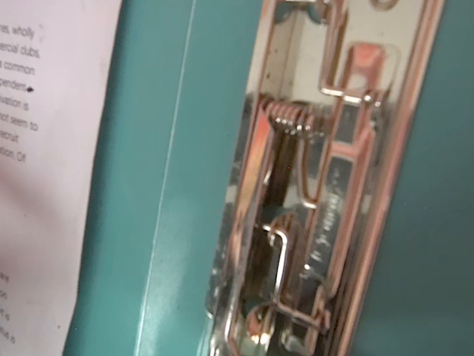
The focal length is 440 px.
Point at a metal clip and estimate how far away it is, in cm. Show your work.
Position in the image: (326, 121)
Edge pixels: (234, 161), (389, 202)
Apparent size = sqrt((389 - 234)^2 + (202 - 161)^2) = 160 px
Actual size: about 3.5 cm
Distance = focal length * actual size / apparent size = 440 * 3.5 / 160 = 9.6 cm
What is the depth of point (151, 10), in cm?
12.0
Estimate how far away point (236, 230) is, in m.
0.104
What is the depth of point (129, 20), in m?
0.123
